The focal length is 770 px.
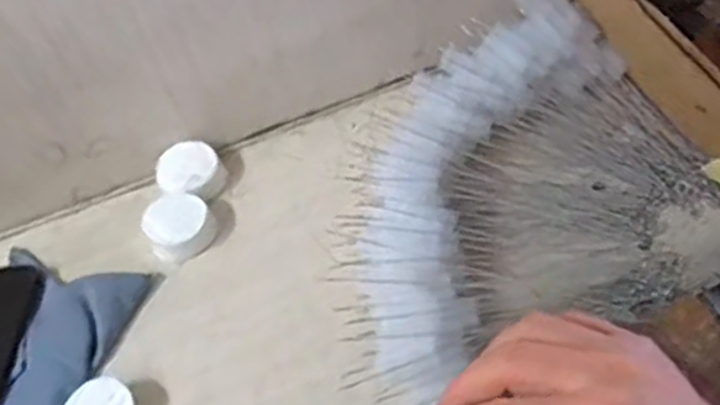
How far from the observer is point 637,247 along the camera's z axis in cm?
54.9

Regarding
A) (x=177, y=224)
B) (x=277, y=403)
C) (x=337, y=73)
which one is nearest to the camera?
(x=277, y=403)

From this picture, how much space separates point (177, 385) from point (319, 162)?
0.21m

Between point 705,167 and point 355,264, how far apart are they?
10.82 inches

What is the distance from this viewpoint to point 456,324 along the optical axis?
49.8 centimetres

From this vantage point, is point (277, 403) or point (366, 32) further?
point (366, 32)

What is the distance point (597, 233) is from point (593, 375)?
0.28 m

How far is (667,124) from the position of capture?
1.968 feet

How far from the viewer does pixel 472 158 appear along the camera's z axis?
577 mm

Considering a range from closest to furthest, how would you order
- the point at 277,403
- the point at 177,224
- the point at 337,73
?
the point at 277,403
the point at 177,224
the point at 337,73

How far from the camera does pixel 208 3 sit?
56.2 centimetres

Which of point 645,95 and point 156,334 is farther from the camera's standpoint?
point 645,95

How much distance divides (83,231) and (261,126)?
0.16 metres

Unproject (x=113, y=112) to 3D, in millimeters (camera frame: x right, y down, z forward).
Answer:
(-181, -66, 598)

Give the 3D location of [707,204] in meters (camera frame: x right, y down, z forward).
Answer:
(0.267, 0.001, 0.564)

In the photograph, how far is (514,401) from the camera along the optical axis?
11.51 inches

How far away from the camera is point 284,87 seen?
64.1cm

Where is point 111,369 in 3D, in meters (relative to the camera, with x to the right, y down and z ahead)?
(-0.169, 0.115, 0.547)

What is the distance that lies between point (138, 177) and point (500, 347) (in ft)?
1.35

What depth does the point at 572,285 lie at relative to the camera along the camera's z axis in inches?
20.76

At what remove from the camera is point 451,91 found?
59.2cm

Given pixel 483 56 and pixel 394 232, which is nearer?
pixel 394 232

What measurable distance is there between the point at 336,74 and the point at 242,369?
25.5cm
